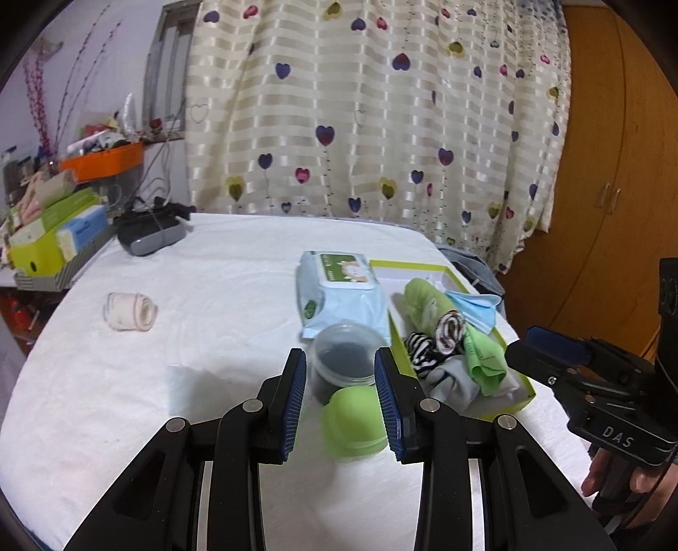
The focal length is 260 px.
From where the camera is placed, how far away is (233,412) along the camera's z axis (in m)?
0.072

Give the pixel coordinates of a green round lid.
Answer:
[354, 424]

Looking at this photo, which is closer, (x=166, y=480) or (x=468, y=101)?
(x=166, y=480)

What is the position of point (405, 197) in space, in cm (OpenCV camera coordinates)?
(22.1, -29.7, 80.8)

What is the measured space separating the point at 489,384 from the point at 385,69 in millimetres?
807

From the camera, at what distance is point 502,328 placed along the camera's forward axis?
0.366 meters

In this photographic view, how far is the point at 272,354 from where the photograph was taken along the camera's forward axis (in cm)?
27.9

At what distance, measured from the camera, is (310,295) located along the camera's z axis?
0.305 metres

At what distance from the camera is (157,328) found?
0.894 feet

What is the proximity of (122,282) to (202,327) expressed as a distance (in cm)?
20.2

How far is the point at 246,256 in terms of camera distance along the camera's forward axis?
1.431ft

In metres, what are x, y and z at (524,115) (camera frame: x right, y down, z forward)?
(0.695, -0.643, 0.624)

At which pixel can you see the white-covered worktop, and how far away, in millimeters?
[212, 297], 338 millimeters

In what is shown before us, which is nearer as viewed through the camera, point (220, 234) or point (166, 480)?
point (166, 480)

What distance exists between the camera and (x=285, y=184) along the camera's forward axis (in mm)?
709

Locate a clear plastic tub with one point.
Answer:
(345,360)

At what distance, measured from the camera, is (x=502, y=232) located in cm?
91.6

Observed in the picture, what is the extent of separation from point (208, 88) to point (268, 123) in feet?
0.664

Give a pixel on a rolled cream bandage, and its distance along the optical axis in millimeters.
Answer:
(127,312), 238 millimeters

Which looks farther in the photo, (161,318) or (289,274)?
(289,274)

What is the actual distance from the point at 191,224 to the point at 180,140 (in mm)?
384
